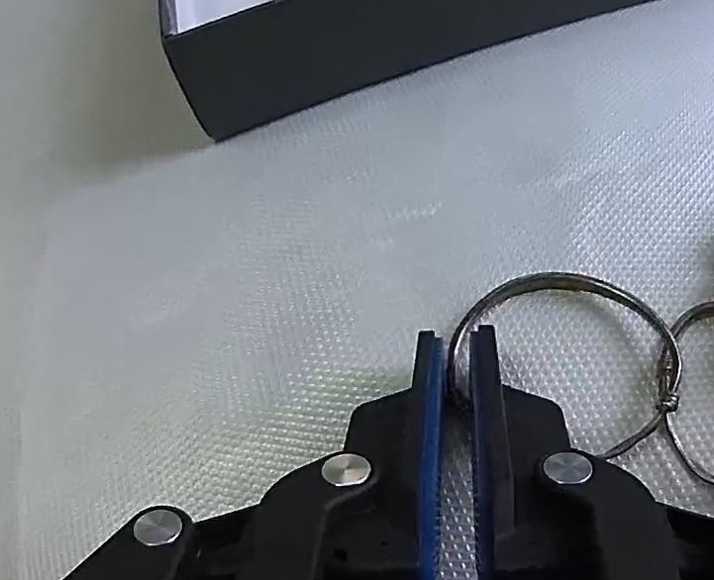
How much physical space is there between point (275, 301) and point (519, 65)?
107 millimetres

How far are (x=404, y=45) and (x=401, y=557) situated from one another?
0.15m

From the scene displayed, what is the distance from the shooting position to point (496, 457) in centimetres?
8.8

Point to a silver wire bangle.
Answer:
[564, 293]

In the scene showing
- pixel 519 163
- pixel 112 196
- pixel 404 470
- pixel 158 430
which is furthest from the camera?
pixel 112 196

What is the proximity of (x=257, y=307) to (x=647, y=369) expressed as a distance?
3.64 inches

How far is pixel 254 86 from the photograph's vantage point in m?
0.17

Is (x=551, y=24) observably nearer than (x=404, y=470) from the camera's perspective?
No

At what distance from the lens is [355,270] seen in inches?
5.94

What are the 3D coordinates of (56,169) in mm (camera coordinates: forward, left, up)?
(197, 109, 38)

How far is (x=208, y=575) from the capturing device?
74 mm

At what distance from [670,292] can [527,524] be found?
0.08m

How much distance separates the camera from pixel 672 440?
112 millimetres

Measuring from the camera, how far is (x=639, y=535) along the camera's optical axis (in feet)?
0.21

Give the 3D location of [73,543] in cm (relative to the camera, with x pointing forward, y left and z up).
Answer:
(12.6, 6.9, -6.2)

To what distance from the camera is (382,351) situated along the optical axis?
0.14 meters

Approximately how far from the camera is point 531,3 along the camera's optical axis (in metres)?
0.17

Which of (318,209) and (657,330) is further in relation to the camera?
(318,209)
